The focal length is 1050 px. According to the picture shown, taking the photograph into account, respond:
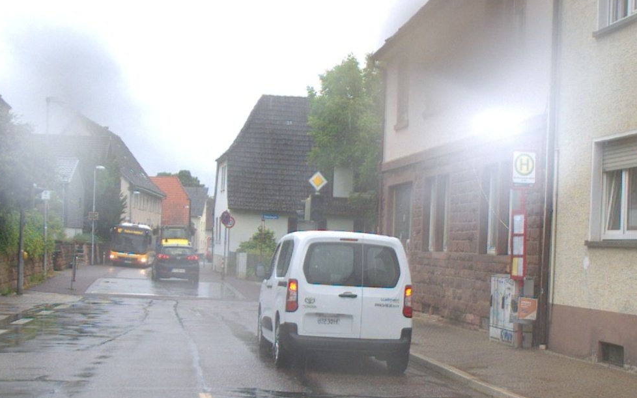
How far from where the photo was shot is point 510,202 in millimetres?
19252

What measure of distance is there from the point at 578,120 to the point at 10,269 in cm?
1899

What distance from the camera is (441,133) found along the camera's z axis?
23372mm

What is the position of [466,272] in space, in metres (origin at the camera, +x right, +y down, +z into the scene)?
(2.98, 1.42, 21.11)

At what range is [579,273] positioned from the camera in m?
15.6

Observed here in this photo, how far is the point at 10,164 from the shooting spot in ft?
90.1

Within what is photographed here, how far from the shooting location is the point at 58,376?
40.6 ft

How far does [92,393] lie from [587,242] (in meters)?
7.79

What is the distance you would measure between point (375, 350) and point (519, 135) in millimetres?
6271

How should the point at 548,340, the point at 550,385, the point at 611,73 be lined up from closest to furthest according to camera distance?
1. the point at 550,385
2. the point at 611,73
3. the point at 548,340

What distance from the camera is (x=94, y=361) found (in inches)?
560

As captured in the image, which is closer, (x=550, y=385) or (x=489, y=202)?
(x=550, y=385)

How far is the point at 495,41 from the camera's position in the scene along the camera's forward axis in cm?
2041

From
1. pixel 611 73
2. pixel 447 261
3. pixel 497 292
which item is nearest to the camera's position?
pixel 611 73

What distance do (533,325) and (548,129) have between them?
3047 millimetres

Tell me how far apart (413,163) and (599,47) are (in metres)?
10.3

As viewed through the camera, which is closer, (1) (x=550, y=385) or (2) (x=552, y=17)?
(1) (x=550, y=385)

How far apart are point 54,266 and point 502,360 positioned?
3208cm

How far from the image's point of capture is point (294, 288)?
1341 centimetres

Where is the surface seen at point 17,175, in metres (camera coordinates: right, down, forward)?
(-7.73, -0.57, 27.37)

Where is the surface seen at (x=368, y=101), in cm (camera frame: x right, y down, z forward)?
(238, -434, 4932)

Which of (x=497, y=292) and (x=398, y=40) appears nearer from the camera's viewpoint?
(x=497, y=292)

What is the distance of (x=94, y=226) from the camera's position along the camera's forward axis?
230 feet
